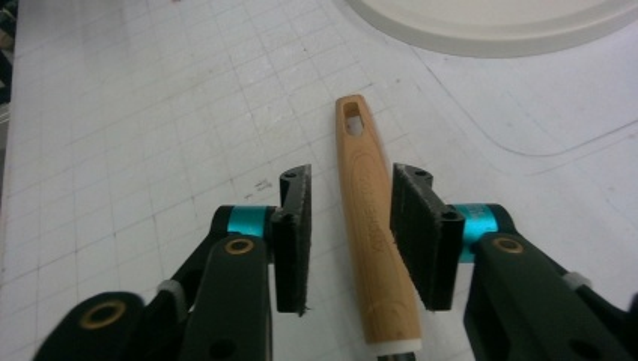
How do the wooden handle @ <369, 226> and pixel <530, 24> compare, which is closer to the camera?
the wooden handle @ <369, 226>

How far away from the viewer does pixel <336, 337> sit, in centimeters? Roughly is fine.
14 centimeters

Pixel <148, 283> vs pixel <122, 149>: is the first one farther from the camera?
no

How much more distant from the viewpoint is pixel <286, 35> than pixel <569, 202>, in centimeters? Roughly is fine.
8 centimeters

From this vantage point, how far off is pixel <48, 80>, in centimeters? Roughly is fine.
25 centimeters

